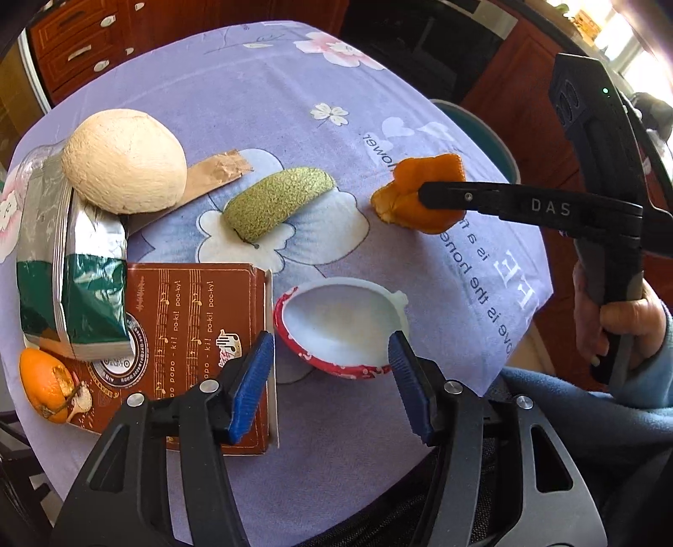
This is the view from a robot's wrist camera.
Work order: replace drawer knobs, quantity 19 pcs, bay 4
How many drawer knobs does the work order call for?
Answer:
19 pcs
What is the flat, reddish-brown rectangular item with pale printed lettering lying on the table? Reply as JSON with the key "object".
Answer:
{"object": "box"}
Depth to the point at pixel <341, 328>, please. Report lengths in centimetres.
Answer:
~13.8 cm
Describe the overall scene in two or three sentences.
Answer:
A table with a purple-blue floral cloth holds assorted items, including a brown box, a silver and green packet, a pale round object, a rough green piece and a white dish-like object with a red edge. Black gripper jaws reach in from the bottom, and a person at the right holds a black hand-held device marked DAS near an orange piece. Reddish-brown kitchen cabinets and drawers are in the background.
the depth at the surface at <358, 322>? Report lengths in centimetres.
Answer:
~14.0 cm
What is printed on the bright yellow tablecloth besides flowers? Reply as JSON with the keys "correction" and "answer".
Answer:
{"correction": "The tablecloth is purple-blue, not bright yellow", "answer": "lettering"}
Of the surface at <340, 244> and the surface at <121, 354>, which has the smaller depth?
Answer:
The surface at <121, 354>
